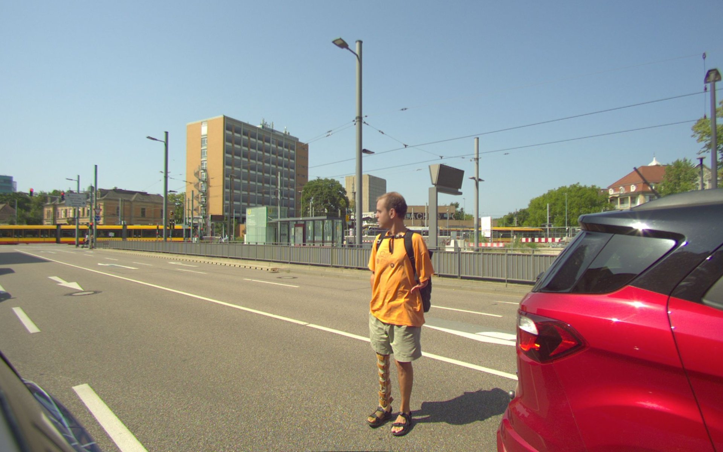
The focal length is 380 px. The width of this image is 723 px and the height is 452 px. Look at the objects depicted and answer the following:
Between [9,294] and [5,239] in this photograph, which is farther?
[5,239]

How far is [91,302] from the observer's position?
8268 mm

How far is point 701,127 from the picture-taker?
46037 mm

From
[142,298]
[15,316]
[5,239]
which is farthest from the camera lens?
[5,239]

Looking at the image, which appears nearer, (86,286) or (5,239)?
(86,286)

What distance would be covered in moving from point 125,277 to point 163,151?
17.9m

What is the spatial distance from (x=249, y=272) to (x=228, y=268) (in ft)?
9.37

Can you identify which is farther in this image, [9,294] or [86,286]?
[86,286]

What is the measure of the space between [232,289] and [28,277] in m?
9.16

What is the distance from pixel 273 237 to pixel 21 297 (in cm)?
3034

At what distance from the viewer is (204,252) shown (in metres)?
22.9

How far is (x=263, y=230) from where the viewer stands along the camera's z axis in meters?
38.5

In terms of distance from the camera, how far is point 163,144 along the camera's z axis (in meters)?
28.3

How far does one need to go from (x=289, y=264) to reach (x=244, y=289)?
6.66m

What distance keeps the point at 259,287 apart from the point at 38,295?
17.6ft

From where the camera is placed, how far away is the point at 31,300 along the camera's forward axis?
8.79 m

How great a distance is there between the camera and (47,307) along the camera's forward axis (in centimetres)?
782

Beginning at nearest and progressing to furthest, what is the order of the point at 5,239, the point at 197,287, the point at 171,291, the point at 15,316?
1. the point at 15,316
2. the point at 171,291
3. the point at 197,287
4. the point at 5,239

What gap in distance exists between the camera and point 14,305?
8.09 meters

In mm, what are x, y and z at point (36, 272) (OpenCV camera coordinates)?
(-13139, 1928, 15441)

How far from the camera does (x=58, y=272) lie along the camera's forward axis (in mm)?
15417

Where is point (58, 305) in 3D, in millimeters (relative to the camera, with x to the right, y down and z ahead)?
(-6324, 1666, 7981)

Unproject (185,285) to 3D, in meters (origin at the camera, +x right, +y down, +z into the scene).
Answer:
(-5.09, 1.77, 11.22)
